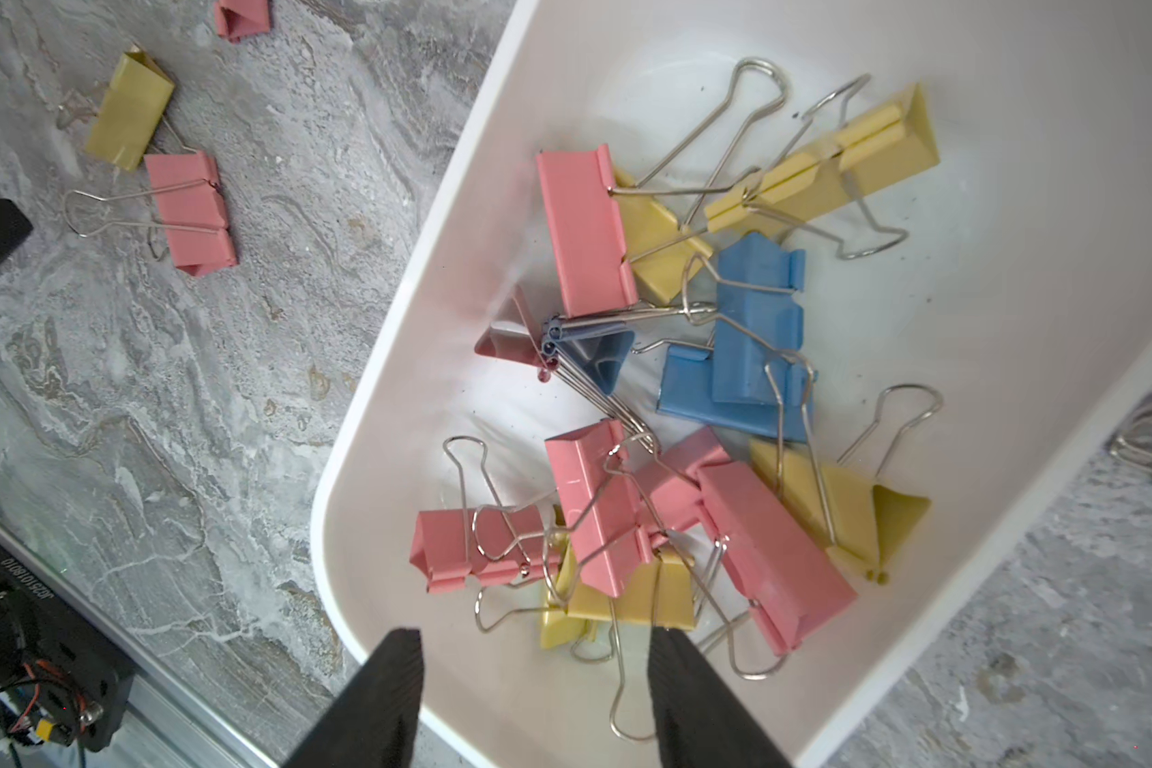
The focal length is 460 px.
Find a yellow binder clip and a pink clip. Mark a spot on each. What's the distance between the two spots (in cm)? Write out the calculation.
Yellow binder clip: pixel (876, 514), depth ≈ 13.6 cm
Pink clip: pixel (576, 176), depth ≈ 14.7 cm
Difference in the image plane ≈ 13.2 cm
Depth difference = 14.7 - 13.6 = 1.1 cm
Total distance = sqrt(difference in the image plane^2 + depth difference^2) = sqrt(13.2^2 + 1.1^2) = 13.2 cm
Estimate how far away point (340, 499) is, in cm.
15.5
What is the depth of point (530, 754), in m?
0.157
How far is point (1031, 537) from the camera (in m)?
0.158
